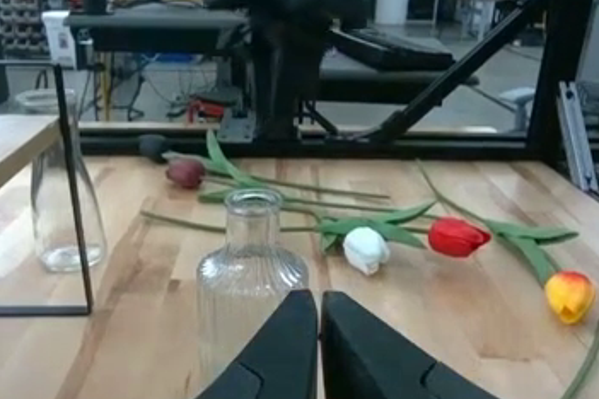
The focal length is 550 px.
<question>How far apart are the jaw tips and the green stem at 569,394? Measure in cm.</question>
<answer>28.0 centimeters.</answer>
<question>How much do the fingers need to go left or right to get in line with the vase at 248,275? Measure in cm.</question>
<answer>Left by 2.1 centimeters.</answer>
<question>Estimate the left/right move needed to align the gripper with the white tulip. Measure in cm.</question>
<answer>Right by 6.5 centimeters.</answer>
<question>how far forward must the claw go to be level with the vase at 248,275
Measure in cm.</question>
<answer>14.5 centimeters.</answer>
<question>How much does the wrist need to advance for the fingertips to be even with the white tulip? Measure in cm.</question>
<answer>31.7 centimeters.</answer>
